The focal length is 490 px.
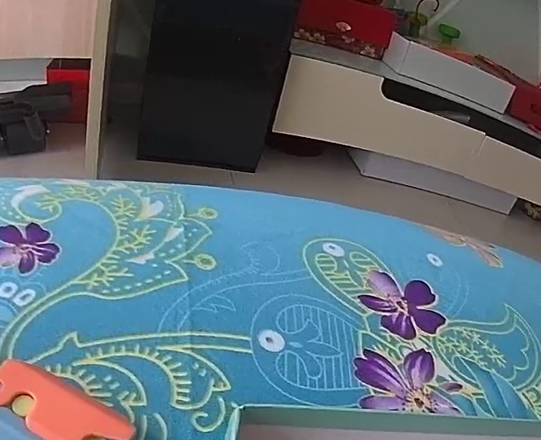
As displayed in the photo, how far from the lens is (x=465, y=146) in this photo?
57.29 inches

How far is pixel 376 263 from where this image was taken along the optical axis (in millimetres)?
357

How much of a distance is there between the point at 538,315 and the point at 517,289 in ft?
0.096

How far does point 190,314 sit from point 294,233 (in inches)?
4.55

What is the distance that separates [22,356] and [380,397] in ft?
0.649

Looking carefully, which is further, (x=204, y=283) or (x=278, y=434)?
(x=204, y=283)

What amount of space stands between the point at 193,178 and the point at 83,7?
1.843 feet

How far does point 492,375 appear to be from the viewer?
1.003 feet

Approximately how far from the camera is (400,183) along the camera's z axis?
1.590 metres

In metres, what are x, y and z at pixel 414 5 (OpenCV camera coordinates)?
(0.503, -0.758, 1.526)

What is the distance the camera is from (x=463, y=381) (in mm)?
293

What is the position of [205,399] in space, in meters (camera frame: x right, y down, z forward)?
(-0.032, 0.088, 0.229)

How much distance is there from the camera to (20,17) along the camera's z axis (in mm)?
1138

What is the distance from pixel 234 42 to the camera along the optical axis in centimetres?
115.2

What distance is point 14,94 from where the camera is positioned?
1134 mm

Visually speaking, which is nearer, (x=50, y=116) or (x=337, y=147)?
(x=50, y=116)

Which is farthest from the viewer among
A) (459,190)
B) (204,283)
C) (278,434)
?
(459,190)

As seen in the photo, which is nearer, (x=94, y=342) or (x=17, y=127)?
(x=94, y=342)

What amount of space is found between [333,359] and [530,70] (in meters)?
1.953

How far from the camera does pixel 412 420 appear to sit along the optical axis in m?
0.223

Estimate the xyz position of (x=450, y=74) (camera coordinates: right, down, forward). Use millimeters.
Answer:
(542, -467, 1378)

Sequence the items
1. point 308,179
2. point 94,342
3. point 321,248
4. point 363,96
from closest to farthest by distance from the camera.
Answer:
point 94,342 < point 321,248 < point 363,96 < point 308,179

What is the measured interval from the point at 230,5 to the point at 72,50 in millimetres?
460
